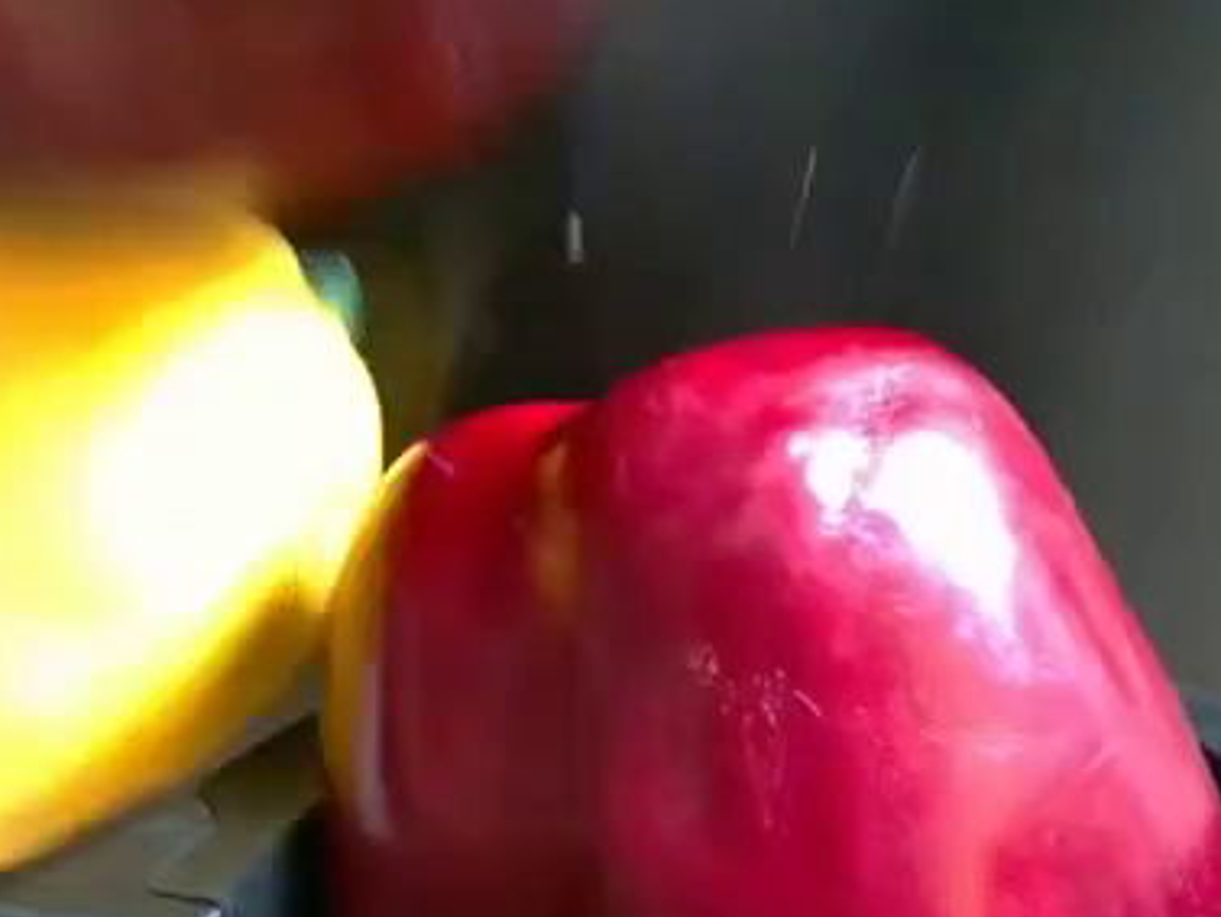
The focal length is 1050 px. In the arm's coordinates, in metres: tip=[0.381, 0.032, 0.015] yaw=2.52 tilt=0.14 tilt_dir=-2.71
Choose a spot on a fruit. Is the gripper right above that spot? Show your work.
Fruit: pixel (785, 847)
Where the gripper would land: (784, 703)
Offset right in the picture ≈ -0.007 m
Offset up in the picture ≈ 0.011 m (measured in the arm's xy plane; from this camera angle, the point appears below the landing spot)
Picture right, in the arm's axes = (cos(yaw), sin(yaw)) = (cos(2.52), sin(2.52)) = (-0.813, 0.582)
Picture up, in the arm's axes = (-sin(yaw), cos(yaw)) = (-0.582, -0.813)
Move = offset right × picture right + offset up × picture up = -0.007 × (-0.813, 0.582) + 0.011 × (-0.582, -0.813) = (-0.001, -0.013) m
Goal = tip + move = (0.381, 0.032) + (-0.001, -0.013) = (0.380, 0.019) m
Length of the move = √((-0.001)² + (-0.013)²) = 0.013 m
Lined up (within 0.02 m)? 0.013 < 0.02, so yes
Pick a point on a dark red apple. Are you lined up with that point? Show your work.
Dark red apple: pixel (289, 63)
Where the gripper would land: (784, 703)
Offset right in the picture ≈ -0.036 m
Offset up in the picture ≈ 0.055 m
Picture right, in the arm's axes = (cos(yaw), sin(yaw)) = (cos(2.52), sin(2.52)) = (-0.813, 0.582)
Picture up, in the arm's axes = (-sin(yaw), cos(yaw)) = (-0.582, -0.813)
Move = offset right × picture right + offset up × picture up = -0.036 × (-0.813, 0.582) + 0.055 × (-0.582, -0.813) = (-0.003, -0.066) m
Goal = tip + move = (0.381, 0.032) + (-0.003, -0.066) = (0.378, -0.034) m
Length of the move = √((-0.003)² + (-0.066)²) = 0.066 m
Lined up (within 0.02 m)? 0.066 ≥ 0.02, so no
